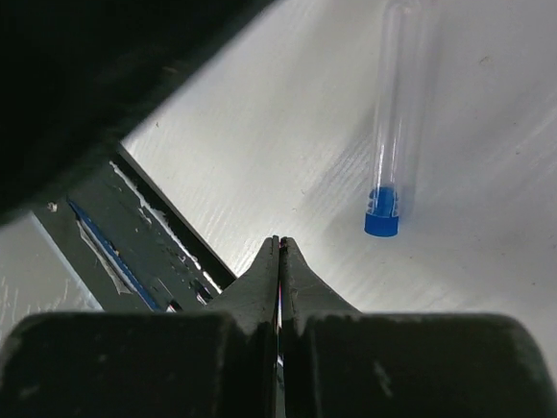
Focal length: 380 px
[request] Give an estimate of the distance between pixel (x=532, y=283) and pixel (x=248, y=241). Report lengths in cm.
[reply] 12.4cm
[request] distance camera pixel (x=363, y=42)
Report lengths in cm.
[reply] 13.7cm
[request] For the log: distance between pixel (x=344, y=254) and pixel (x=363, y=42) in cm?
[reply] 8.6cm
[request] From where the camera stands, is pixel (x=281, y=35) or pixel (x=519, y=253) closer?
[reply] Pixel (x=519, y=253)
